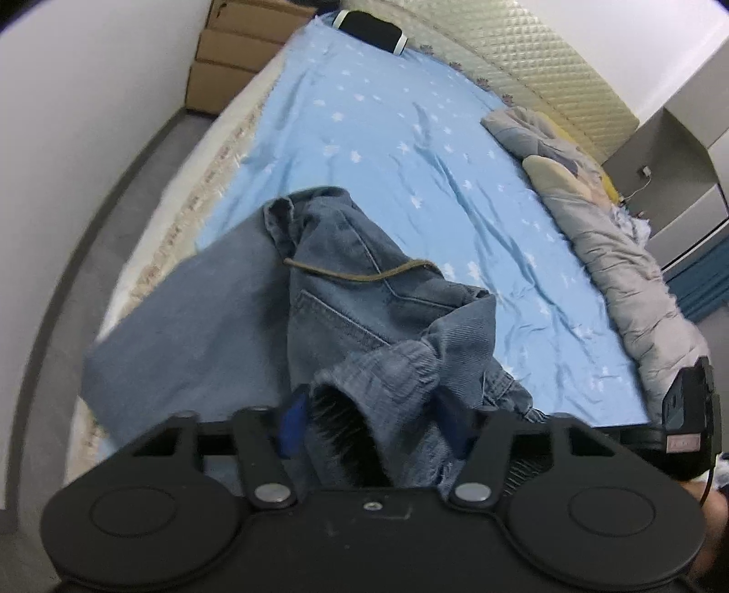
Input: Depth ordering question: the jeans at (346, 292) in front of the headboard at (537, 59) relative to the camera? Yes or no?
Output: yes
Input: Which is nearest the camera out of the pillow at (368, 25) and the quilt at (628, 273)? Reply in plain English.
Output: Closer: the quilt
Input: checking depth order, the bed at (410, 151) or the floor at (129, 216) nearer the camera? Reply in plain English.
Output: The bed is nearer.
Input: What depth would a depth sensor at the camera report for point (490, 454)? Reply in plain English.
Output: It's about 2.9 in away.
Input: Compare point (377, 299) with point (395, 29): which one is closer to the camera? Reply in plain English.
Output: Point (377, 299) is in front.
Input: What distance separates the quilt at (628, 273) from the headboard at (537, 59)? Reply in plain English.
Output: I'd say 48.6 in.
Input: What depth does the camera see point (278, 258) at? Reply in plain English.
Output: It's about 10.9 in away.
